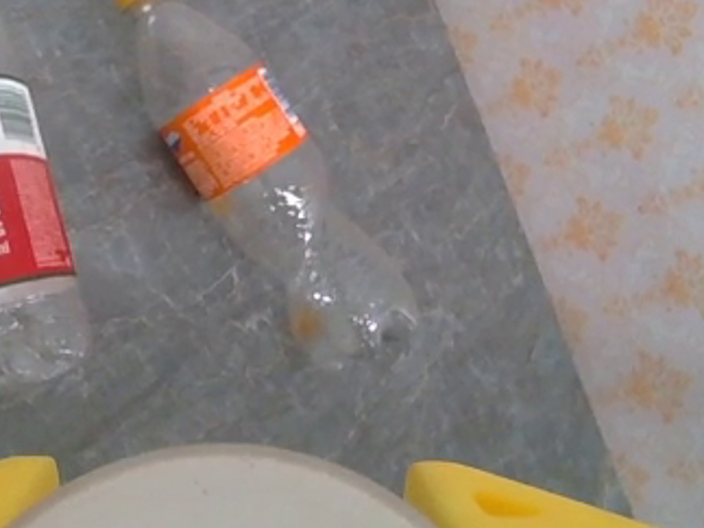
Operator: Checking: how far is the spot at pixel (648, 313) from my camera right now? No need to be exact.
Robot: around 78cm
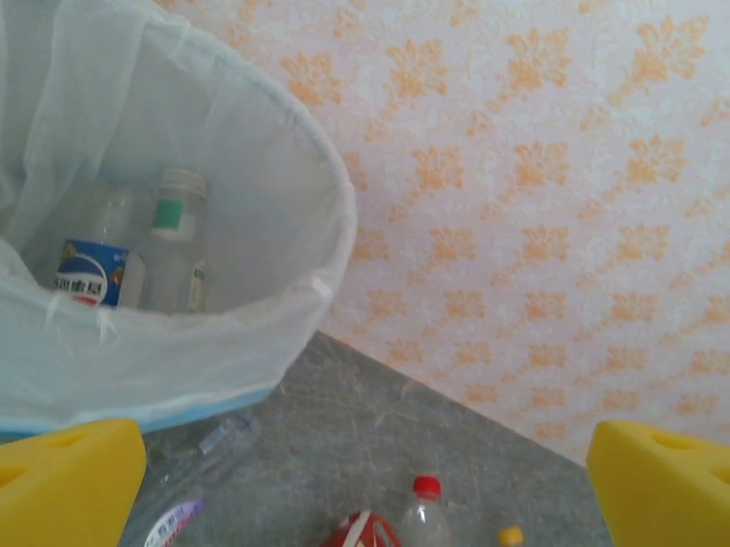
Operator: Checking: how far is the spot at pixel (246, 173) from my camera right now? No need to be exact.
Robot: around 39cm
